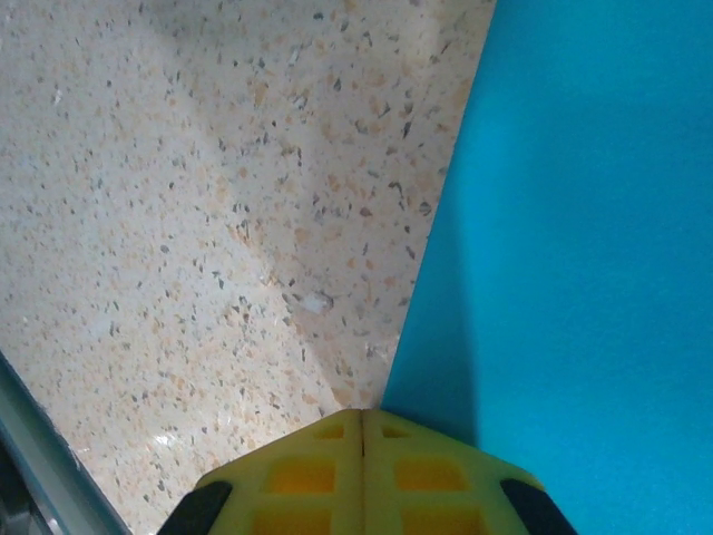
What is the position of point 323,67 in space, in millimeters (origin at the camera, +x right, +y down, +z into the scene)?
(-8, -46, 97)

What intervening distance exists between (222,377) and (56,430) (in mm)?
134

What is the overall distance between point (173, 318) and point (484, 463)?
0.105m

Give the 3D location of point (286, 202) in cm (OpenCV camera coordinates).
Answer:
(-1.7, -1.7, 10.6)

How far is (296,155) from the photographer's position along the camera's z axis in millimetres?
103

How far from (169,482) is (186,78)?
0.128 m

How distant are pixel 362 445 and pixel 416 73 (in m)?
0.070

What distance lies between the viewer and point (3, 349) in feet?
0.766

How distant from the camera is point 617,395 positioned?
0.066 metres

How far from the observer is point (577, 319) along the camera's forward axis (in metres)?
0.069

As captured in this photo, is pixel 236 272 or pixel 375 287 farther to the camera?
pixel 236 272

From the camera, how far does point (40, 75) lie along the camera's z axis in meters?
0.185

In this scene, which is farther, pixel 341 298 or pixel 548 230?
pixel 341 298

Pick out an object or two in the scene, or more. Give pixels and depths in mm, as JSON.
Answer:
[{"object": "paper", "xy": [589, 258], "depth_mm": 68}]

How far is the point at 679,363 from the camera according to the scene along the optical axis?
62 millimetres

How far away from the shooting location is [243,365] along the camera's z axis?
0.119 metres

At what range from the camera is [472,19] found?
0.077m

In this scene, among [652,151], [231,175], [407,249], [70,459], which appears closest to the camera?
[652,151]
